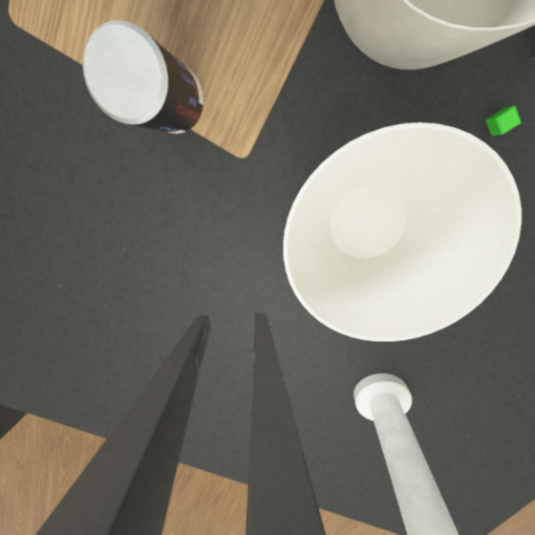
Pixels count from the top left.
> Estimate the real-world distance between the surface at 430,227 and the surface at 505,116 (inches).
Approximately 5 in.
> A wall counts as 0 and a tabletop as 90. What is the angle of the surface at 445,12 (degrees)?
Approximately 90°.
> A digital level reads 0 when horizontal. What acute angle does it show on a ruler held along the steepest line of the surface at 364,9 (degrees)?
Approximately 86°.
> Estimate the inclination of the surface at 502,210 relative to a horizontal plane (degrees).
Approximately 74°.
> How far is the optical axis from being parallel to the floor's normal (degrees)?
Approximately 23°.
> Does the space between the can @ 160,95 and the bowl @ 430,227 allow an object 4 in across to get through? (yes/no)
Yes.
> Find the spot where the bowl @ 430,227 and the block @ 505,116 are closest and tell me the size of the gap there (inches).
Approximately 4 in.
